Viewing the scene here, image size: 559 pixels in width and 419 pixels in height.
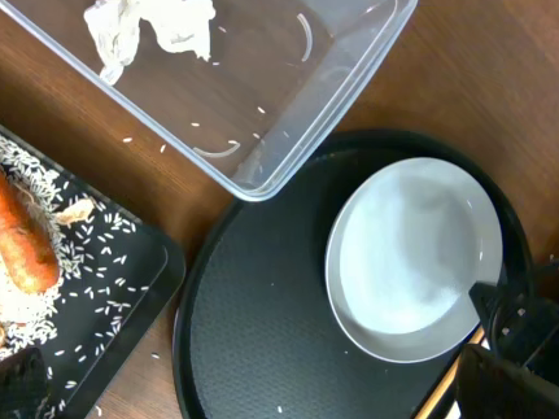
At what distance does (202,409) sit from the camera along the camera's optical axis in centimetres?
34.5

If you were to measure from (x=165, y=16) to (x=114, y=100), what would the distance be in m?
0.07

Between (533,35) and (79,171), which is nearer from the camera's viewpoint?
(79,171)

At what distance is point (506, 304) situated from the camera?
376mm

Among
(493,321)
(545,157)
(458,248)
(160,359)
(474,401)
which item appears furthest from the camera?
(545,157)

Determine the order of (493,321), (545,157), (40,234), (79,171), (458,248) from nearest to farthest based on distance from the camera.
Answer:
1. (40,234)
2. (79,171)
3. (493,321)
4. (458,248)
5. (545,157)

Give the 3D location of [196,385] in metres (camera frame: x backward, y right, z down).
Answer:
(-0.342, -0.069, 0.147)

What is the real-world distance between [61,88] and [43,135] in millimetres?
36

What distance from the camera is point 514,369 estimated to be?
8.0 centimetres

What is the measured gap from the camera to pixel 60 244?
30.0 cm

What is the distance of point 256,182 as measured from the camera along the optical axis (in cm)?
26.8

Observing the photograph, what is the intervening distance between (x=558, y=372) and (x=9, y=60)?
1.473 ft

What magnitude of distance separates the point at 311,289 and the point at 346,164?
0.12 meters

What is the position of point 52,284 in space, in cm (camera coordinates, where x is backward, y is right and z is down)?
(-27.7, -15.5, 5.1)

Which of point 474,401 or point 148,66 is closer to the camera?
point 474,401

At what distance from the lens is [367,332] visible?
384 millimetres

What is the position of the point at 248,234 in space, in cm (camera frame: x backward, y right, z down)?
(-34.9, -2.6, 2.1)

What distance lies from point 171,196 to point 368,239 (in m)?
0.18

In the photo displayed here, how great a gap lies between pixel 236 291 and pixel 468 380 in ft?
0.88

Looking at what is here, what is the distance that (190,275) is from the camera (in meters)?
0.32

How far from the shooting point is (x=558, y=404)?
0.07 metres

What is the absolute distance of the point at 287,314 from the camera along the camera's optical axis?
0.36 meters

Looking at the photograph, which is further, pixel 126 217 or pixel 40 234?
pixel 126 217
